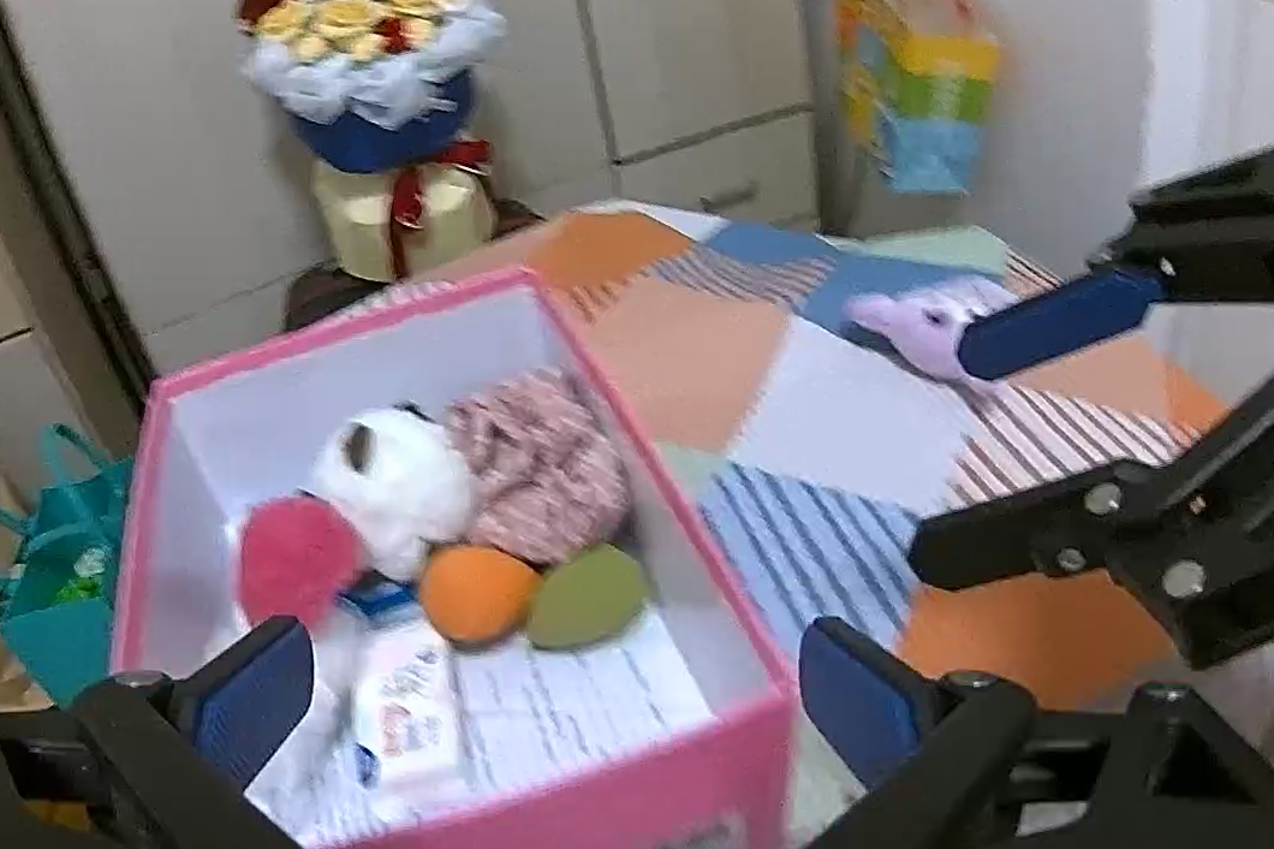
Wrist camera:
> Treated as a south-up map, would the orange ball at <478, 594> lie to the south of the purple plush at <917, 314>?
No.
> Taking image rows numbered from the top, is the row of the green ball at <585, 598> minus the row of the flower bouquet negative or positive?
Positive.
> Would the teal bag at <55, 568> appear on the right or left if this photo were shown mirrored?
Right.
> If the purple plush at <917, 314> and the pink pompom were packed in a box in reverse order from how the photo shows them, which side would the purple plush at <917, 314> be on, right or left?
Left.
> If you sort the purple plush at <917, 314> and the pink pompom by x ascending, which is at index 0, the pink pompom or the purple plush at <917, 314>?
The pink pompom.
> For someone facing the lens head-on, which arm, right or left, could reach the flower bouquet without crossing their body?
Right.
